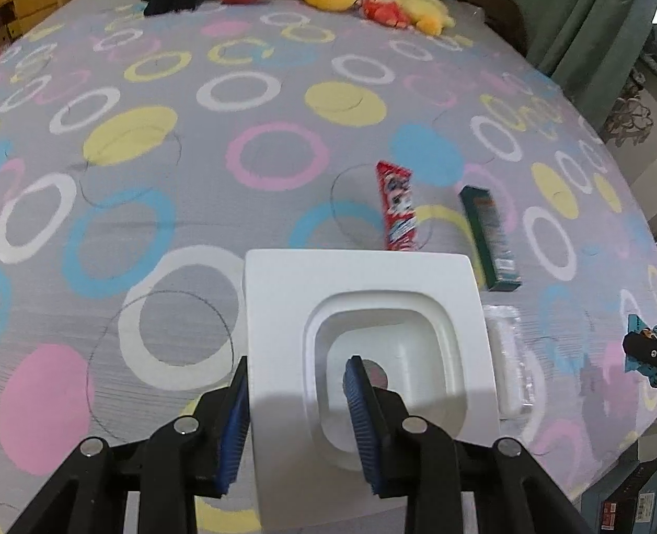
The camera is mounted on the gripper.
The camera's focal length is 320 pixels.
### What's the z-distance of the spot at pixel 449,446 from the camera?
1: 13.6 cm
2: 6.4 cm
3: 3.0 cm
2

### What's the z-distance of the spot at pixel 161,97 from the camera?
1: 18.4 cm
2: 32.4 cm
3: 56.9 cm
4: 10.5 cm
2

### What's the z-distance of the spot at pixel 148,352 from the camera?
1: 18.9 cm
2: 86.8 cm
3: 40.5 cm
1

### What's the z-distance of the spot at pixel 433,339 from the camera?
1: 11.5 cm
2: 3.6 cm
3: 2.0 cm
4: 6.4 cm
1

### What's the z-distance of the spot at pixel 71,363 from the camera?
1: 8.2 cm
2: 34.7 cm
3: 16.9 cm
3

### What's the z-distance of the spot at pixel 168,467 from the camera?
1: 8.4 cm
2: 5.3 cm
2

### what depth is the spot at pixel 141,320 at
1: 10.0 cm
2: 19.8 cm
2

### how far away is the spot at pixel 168,467 from the spot at pixel 148,352
1: 16.3 cm
2: 33.2 cm
1

